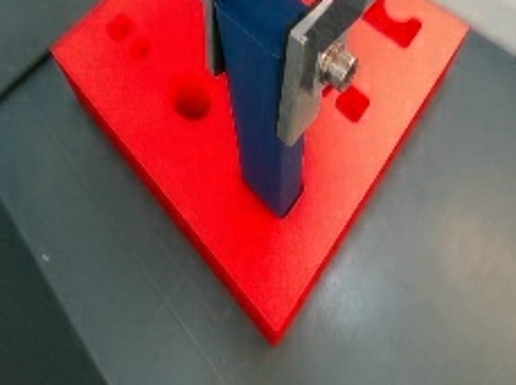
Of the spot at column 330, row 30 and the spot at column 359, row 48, the spot at column 330, row 30 is higher.
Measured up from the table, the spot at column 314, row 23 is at 16.1 centimetres.
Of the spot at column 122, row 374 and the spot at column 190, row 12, the spot at column 122, row 374 is lower.
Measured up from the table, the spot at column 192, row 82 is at 4.3 centimetres.
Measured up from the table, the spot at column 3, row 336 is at 5.3 centimetres.
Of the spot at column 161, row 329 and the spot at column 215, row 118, the spot at column 215, row 118 is higher.
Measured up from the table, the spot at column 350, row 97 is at 4.4 centimetres.
